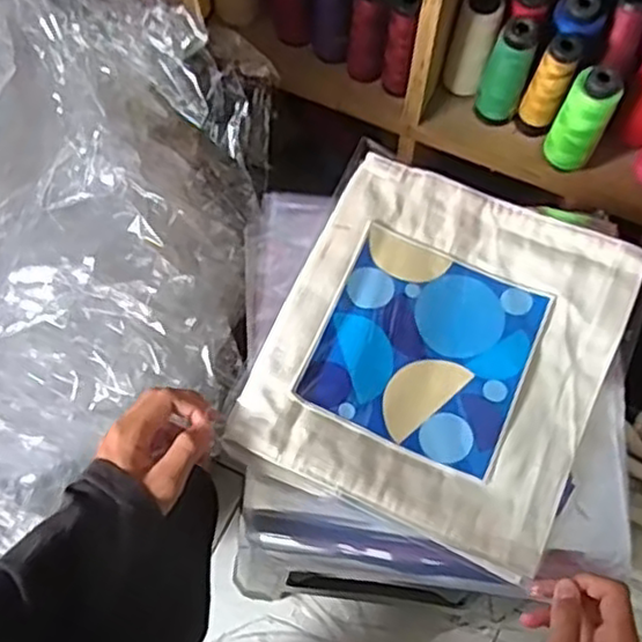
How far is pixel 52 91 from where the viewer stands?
62.2 centimetres

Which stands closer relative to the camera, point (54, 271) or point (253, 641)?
point (54, 271)

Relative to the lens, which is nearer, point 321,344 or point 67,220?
point 321,344

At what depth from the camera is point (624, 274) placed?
0.59 meters

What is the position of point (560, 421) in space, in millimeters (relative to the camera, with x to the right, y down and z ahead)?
(180, 78, 556)

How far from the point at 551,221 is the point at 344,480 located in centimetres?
27.6

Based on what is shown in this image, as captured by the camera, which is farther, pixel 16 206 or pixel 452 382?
pixel 16 206

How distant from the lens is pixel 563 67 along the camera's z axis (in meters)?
0.77

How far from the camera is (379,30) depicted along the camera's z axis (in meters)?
0.82

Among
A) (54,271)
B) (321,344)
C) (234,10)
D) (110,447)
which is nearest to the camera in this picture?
(110,447)

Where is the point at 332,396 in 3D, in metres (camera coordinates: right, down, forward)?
(0.008, 0.057, 0.542)

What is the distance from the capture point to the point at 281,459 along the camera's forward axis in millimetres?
514

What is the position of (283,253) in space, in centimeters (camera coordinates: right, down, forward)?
(-3.1, -5.1, 62.7)

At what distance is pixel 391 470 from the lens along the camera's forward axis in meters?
0.52

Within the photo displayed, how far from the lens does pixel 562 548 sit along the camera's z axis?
53.4cm

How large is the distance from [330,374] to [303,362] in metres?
0.02

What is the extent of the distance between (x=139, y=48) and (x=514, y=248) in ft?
1.22

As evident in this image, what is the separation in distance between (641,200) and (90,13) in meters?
0.57

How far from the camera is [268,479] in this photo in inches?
21.06

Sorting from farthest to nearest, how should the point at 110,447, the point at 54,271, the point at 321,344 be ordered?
the point at 54,271, the point at 321,344, the point at 110,447

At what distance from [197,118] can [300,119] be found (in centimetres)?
50.7

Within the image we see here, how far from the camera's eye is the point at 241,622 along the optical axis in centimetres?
97.0

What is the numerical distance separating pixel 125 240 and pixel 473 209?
0.30m
